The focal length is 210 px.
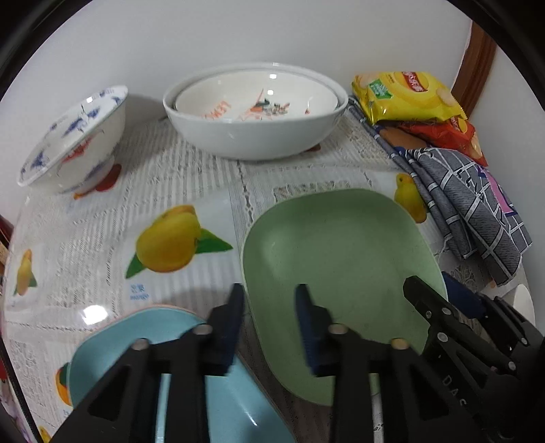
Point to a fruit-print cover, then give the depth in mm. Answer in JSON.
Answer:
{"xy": [170, 239], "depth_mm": 149}

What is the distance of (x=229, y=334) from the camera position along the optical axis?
77 mm

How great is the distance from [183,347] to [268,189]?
5.80 inches

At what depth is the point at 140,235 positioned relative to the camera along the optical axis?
14.8 centimetres

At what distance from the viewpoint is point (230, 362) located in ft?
0.220

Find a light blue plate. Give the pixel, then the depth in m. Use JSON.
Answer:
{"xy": [218, 385], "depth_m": 0.100}

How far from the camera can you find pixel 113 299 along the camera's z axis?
0.419ft

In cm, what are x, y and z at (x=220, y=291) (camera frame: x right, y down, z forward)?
(-3.4, 3.8, 14.1)

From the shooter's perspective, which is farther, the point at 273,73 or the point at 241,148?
the point at 273,73

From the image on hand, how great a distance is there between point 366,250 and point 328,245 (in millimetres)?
33

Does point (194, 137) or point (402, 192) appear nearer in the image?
point (194, 137)

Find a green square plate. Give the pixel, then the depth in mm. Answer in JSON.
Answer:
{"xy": [341, 259], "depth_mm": 152}

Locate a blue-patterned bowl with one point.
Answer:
(75, 136)

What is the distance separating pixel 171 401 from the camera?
42 mm

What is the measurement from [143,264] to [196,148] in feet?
0.481

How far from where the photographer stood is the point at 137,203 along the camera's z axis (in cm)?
17.5

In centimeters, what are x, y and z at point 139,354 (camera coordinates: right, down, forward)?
(-4.8, 4.4, 5.8)

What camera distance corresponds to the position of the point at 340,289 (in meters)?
0.143

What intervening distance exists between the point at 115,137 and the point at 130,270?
151 mm

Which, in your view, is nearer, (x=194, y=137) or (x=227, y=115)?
(x=194, y=137)

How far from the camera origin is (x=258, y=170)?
0.198 m
